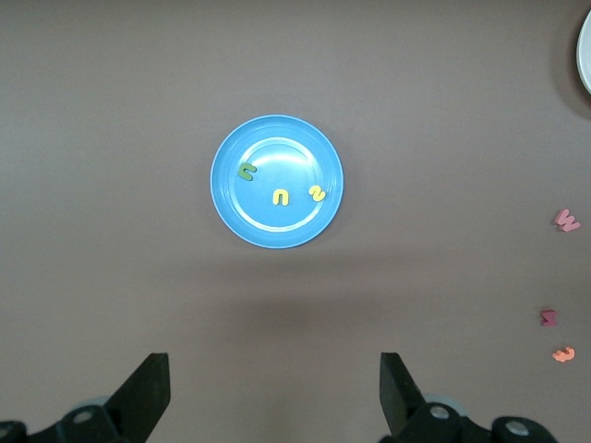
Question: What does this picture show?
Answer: A blue plate with three small letter-shaped pieces on it sits on a plain grey-brown surface, with a few more small pieces off to the right and your gripper's fingers at the bottom edge.

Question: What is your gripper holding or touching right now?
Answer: Nothing; it's empty.

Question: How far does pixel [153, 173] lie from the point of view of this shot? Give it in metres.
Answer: Approx. 0.556m

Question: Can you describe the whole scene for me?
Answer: You are looking down at a plain grey-brown surface with a round blue plate holding one green and two yellow letter-shaped pieces. Along the right side lie a pink, a dark pink and an orange piece, and the edge of a white object shows at the upper right. Your two dark gripper fingers reach in from the bottom corners.

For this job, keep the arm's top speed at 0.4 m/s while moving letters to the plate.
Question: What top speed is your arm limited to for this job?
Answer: 0.4 m/s

